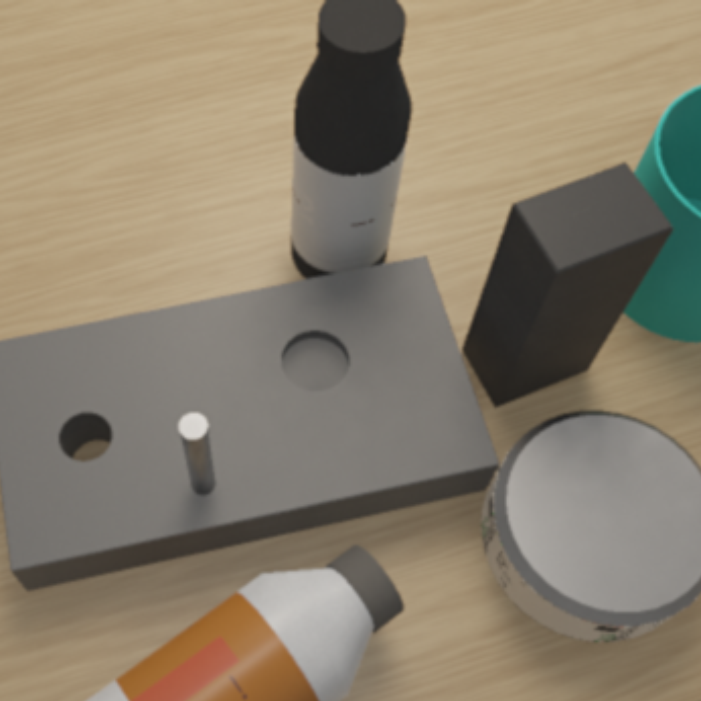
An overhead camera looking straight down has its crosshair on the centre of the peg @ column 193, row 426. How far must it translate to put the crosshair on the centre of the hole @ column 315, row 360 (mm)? 69 millimetres
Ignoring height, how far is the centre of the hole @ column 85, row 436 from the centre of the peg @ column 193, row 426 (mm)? 51 millimetres
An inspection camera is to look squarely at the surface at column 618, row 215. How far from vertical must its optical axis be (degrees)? 0 deg
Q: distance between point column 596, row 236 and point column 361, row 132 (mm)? 91 millimetres
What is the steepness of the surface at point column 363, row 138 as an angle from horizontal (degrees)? 72 deg
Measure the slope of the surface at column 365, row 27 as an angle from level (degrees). 0 deg
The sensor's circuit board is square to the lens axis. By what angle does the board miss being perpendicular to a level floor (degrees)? 62 deg
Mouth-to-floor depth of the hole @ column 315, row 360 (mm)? 7 millimetres
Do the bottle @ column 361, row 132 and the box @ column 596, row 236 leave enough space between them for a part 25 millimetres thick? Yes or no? yes
